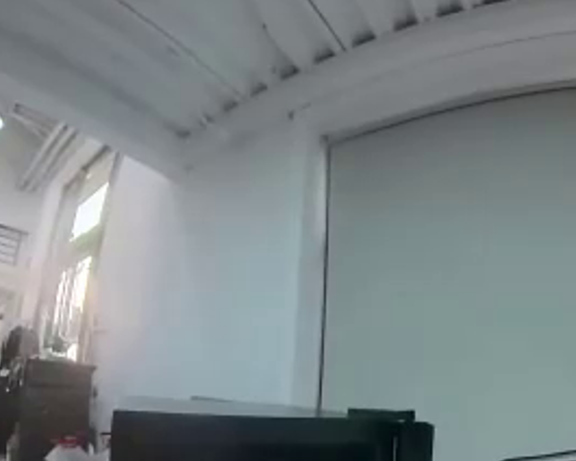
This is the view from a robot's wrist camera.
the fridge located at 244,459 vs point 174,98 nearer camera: The fridge located at 244,459
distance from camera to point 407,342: 1.5 m
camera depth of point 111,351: 2.5 m
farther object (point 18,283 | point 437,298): Point 18,283
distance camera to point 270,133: 2.4 m
